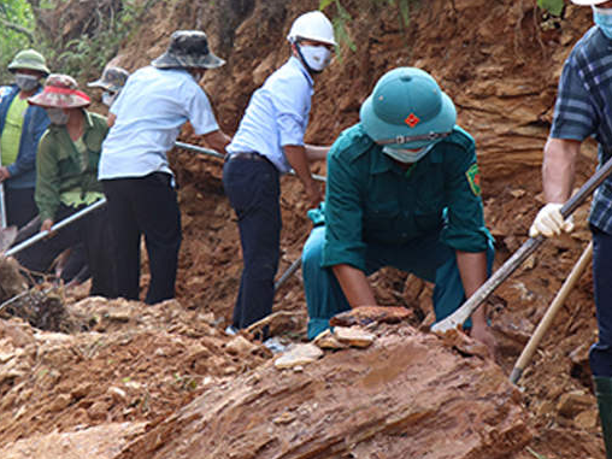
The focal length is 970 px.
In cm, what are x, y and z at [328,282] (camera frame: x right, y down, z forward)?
(12, 28, 516)

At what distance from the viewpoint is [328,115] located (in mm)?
7969

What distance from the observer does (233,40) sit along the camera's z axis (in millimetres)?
9387

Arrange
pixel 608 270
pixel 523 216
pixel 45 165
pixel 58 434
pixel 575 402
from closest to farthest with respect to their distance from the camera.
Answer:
pixel 608 270
pixel 58 434
pixel 575 402
pixel 523 216
pixel 45 165

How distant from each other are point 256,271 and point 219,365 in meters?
1.53

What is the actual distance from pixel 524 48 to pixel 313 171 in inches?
96.4

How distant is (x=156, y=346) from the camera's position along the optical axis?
4.87m

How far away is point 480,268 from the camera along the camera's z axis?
15.5 feet

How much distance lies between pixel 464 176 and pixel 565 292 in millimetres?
914

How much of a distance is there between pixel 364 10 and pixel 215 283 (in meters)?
2.90

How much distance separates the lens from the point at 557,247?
5.98 metres

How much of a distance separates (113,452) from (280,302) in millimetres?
3918

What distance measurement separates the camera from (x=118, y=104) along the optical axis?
7.09 metres

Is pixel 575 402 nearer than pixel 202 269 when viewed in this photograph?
Yes

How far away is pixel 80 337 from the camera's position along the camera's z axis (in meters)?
5.39

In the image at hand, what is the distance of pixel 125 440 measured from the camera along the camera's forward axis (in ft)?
13.3

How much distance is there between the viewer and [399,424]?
10.8 ft

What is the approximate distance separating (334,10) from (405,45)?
38.4 inches

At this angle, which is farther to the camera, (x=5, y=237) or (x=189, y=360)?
(x=5, y=237)

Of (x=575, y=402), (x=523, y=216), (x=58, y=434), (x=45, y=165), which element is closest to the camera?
(x=58, y=434)

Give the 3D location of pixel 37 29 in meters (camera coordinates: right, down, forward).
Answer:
(-3.60, -2.69, 13.11)

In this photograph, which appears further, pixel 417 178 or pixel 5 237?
pixel 5 237

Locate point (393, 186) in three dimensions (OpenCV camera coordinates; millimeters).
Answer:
(432, -214, 4761)
